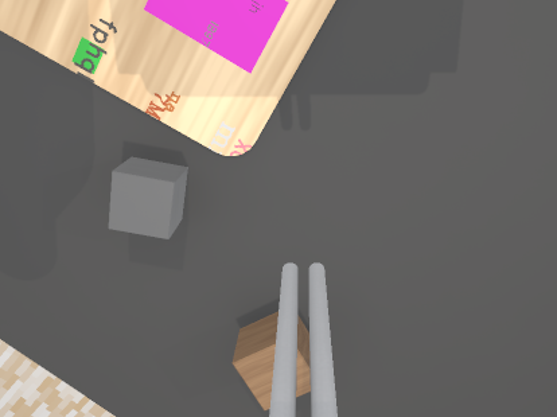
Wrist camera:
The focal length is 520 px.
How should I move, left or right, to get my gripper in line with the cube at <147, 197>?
left
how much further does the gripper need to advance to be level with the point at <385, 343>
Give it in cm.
9.9 cm
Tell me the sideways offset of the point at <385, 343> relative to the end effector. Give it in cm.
right 4.2 cm
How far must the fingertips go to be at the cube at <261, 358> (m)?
0.102 m
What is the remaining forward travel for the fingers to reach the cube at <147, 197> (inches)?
2.9 in
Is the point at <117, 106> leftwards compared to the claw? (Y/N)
Y
